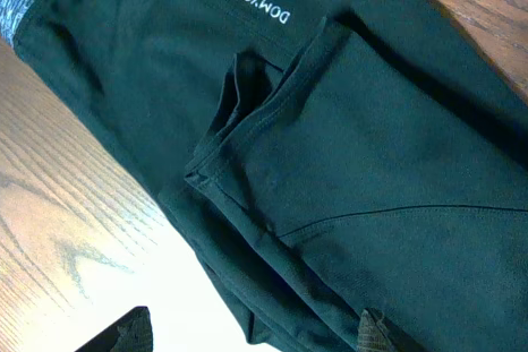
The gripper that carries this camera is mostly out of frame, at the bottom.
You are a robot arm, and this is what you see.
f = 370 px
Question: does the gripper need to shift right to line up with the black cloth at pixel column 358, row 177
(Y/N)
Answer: Y.

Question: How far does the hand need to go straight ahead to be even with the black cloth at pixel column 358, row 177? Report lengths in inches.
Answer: About 5.1in.

